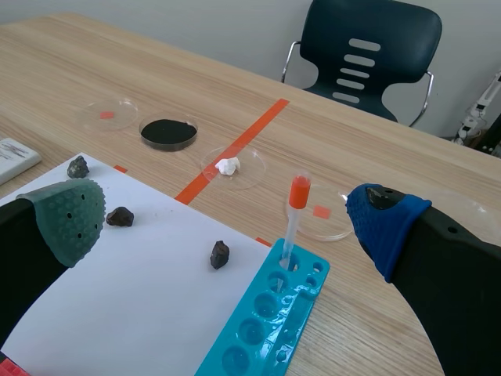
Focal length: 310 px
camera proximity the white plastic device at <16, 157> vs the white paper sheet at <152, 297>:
the white paper sheet
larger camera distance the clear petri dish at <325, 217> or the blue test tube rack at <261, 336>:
the clear petri dish
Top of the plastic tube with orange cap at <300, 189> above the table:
157 mm
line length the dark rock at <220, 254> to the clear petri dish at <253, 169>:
163 mm
